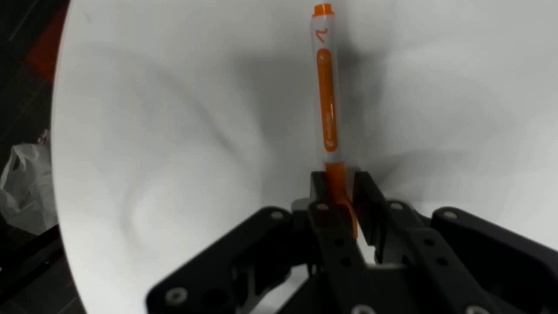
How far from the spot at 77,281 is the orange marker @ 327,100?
About 8.5 inches
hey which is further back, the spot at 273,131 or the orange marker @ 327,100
The spot at 273,131
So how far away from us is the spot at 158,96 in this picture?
About 7.0 inches
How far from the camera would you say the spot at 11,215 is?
About 33.0 inches
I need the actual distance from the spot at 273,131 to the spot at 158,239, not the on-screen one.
About 4.2 inches
